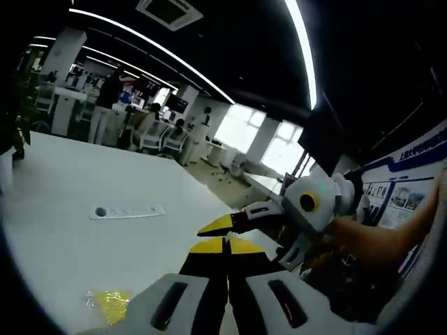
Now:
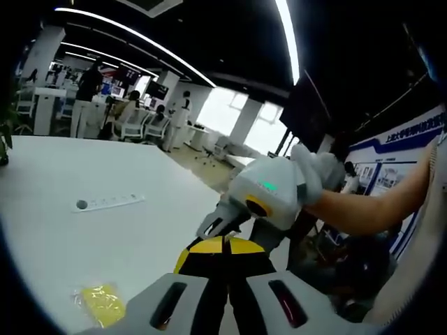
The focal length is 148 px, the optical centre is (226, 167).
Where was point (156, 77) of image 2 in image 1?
[175, 90]
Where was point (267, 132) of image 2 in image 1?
[284, 151]
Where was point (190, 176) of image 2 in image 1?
[206, 191]
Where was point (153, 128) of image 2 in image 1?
[171, 141]
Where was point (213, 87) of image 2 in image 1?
[232, 104]
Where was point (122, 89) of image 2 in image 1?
[142, 100]
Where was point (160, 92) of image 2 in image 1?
[180, 106]
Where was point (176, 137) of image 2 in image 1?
[193, 151]
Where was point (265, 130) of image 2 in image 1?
[282, 149]
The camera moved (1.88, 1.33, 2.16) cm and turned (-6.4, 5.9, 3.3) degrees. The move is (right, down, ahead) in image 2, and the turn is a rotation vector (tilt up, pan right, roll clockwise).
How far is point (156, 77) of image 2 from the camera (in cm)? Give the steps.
Same point in image 1: (175, 90)
Lens distortion: too large to triangulate
Depth by eye ≈ 514.4 cm
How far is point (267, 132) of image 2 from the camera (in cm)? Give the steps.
Same point in image 1: (284, 151)
Lens distortion: small
Without the rotation = (284, 151) rotated by (6.4, -5.9, -3.3) degrees = (267, 132)
Shift in x = 267 − 267 = 0 px, too small to triangulate
Depth by eye ≈ 476.5 cm
